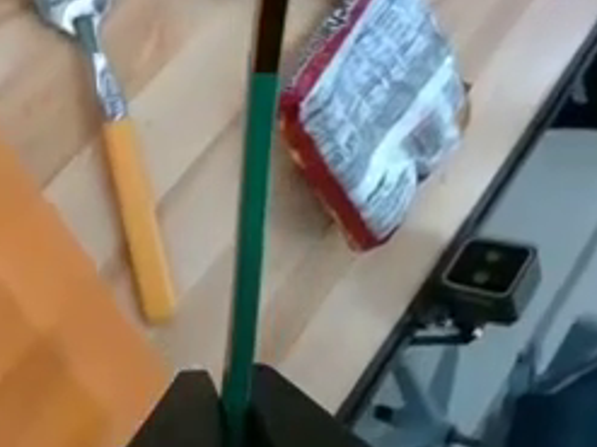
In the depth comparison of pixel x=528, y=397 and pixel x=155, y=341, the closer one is pixel x=155, y=341.
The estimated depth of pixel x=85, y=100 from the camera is 31.2 centimeters.
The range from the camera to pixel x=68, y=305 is 31.6 centimeters.
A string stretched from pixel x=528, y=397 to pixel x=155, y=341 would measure 131.6 centimeters.
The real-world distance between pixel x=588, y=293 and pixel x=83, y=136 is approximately 285.6 centimeters.
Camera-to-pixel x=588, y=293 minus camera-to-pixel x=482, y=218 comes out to 237.9 centimeters.
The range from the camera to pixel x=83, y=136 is 31.3 centimeters.
